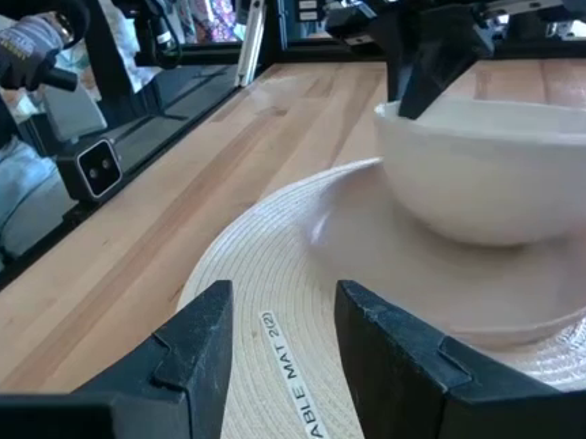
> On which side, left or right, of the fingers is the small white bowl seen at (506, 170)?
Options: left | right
right
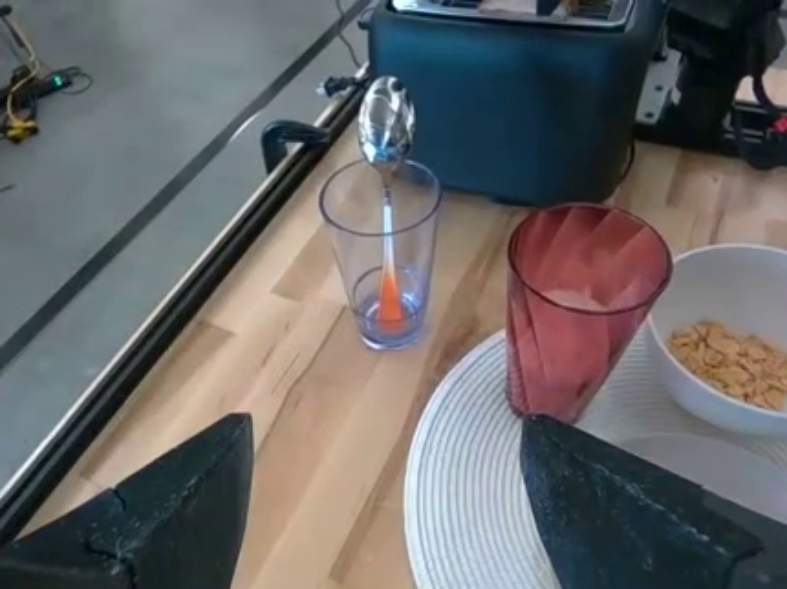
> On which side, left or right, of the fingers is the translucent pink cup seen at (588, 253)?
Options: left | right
right
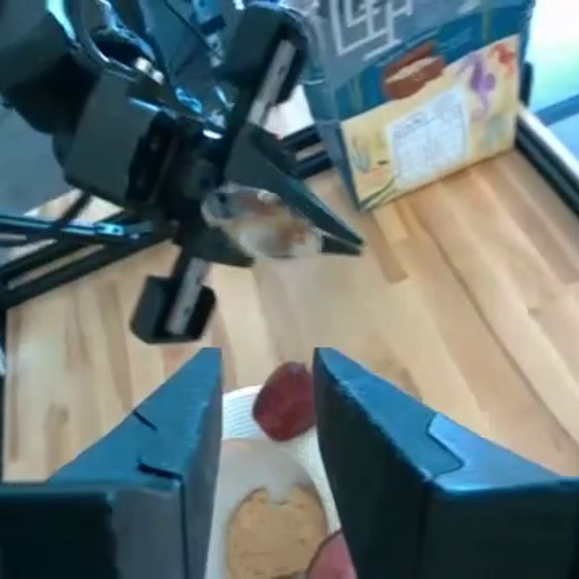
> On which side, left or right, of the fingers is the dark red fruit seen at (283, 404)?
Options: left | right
right
